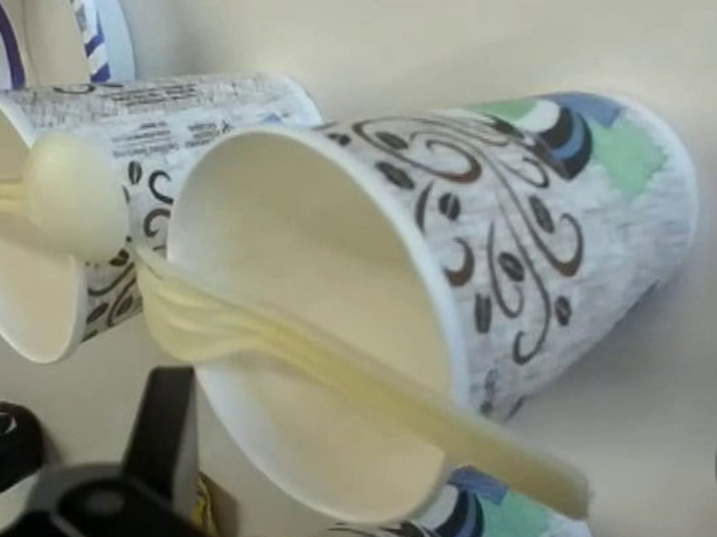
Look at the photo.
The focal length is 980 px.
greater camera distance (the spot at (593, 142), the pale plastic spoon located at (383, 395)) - the spot at (593, 142)
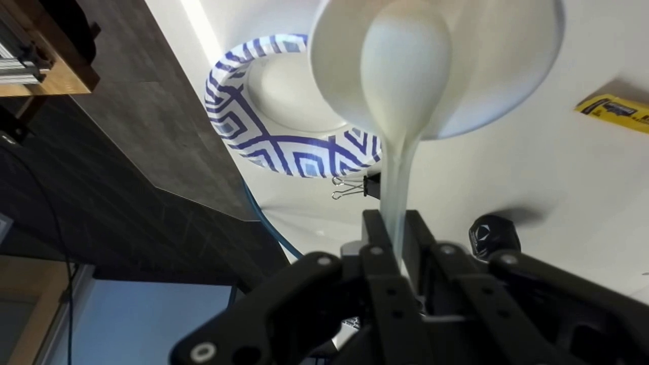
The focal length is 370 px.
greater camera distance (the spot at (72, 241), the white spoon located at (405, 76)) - the spot at (72, 241)
